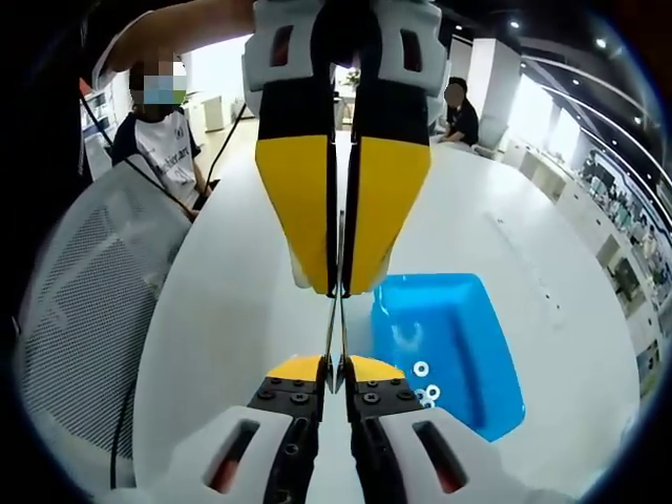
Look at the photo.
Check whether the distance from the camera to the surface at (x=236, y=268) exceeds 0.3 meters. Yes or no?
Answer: No
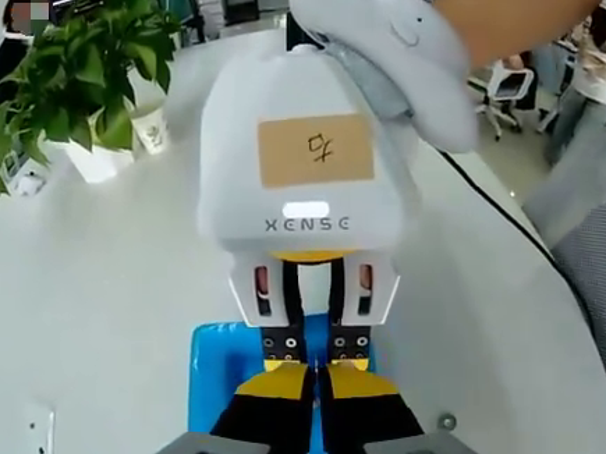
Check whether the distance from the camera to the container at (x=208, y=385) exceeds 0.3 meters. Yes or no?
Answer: No
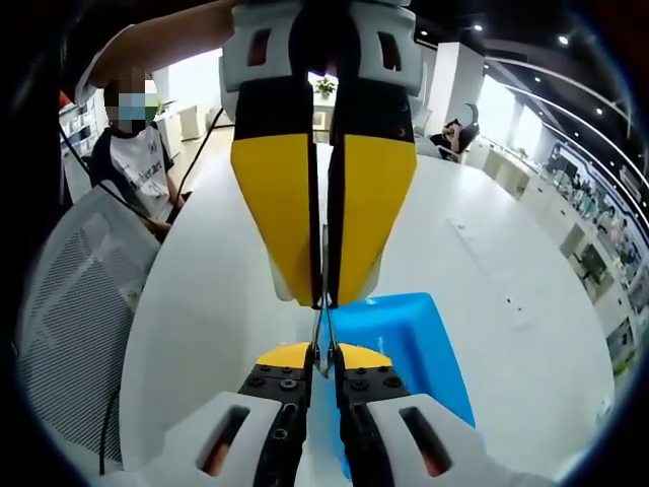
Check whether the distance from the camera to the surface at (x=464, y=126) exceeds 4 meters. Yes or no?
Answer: No
